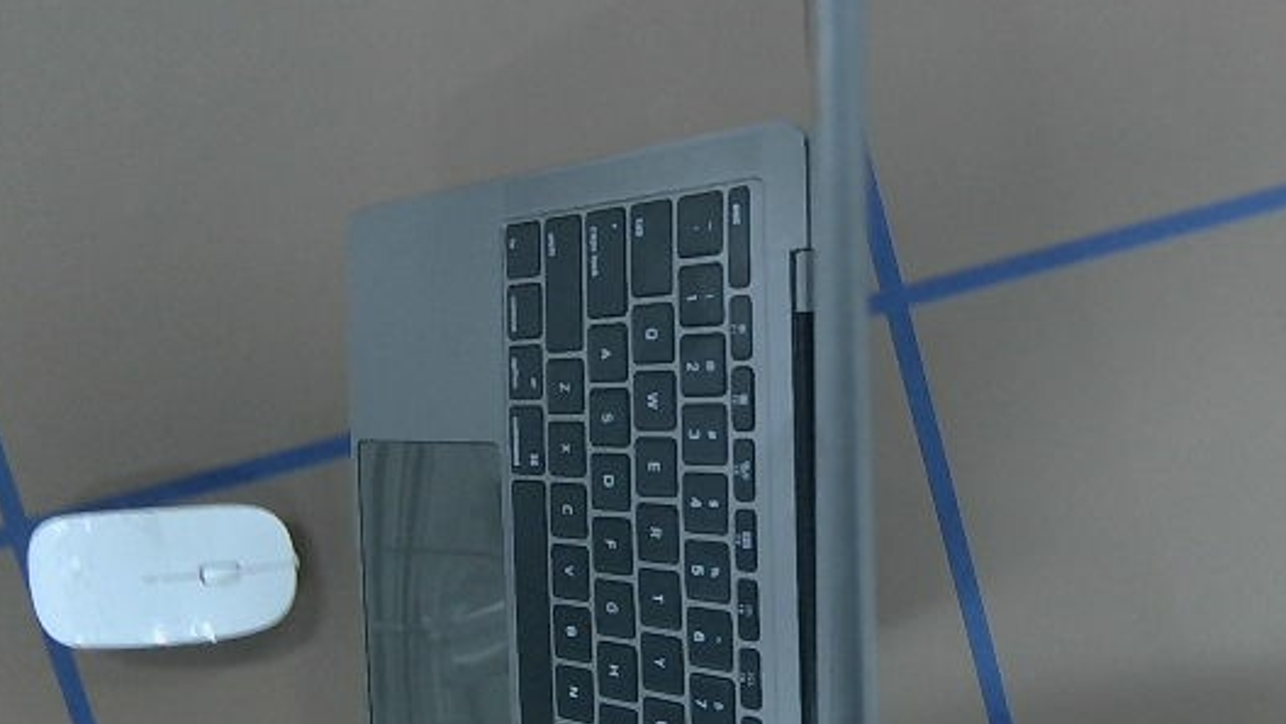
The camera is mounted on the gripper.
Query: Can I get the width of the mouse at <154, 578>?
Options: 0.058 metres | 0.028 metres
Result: 0.058 metres
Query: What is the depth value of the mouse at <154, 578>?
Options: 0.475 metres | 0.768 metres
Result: 0.475 metres
